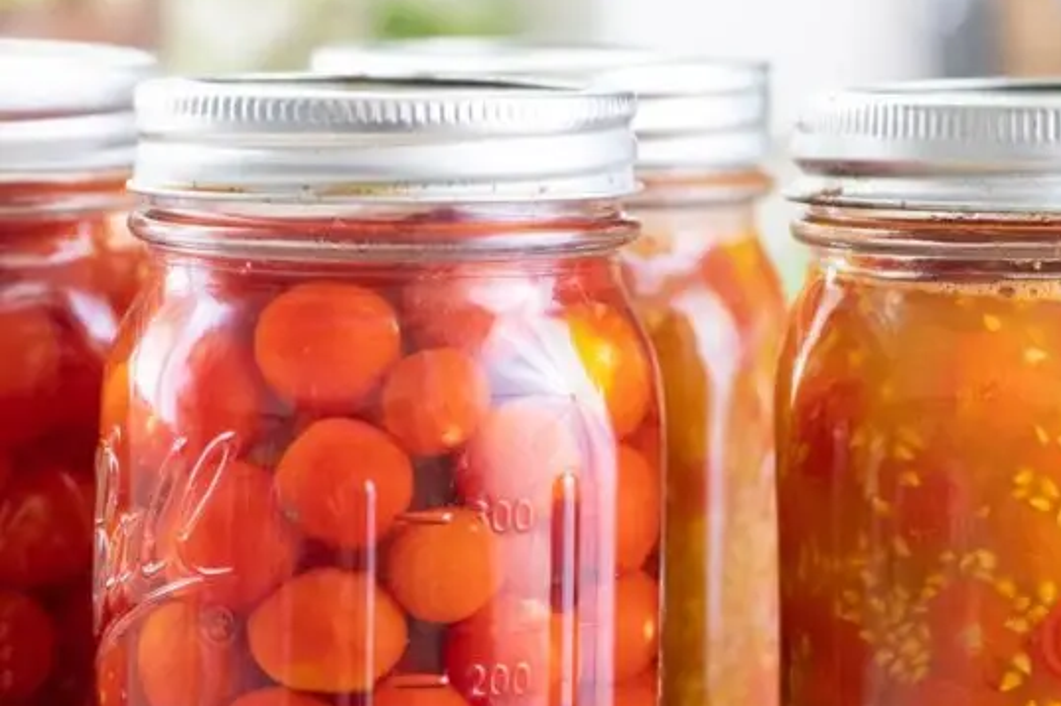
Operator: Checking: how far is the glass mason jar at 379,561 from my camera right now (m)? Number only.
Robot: 0.758
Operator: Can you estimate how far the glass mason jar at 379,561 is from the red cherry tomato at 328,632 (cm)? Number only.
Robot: 1.3
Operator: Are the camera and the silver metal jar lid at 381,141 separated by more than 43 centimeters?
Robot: Yes.
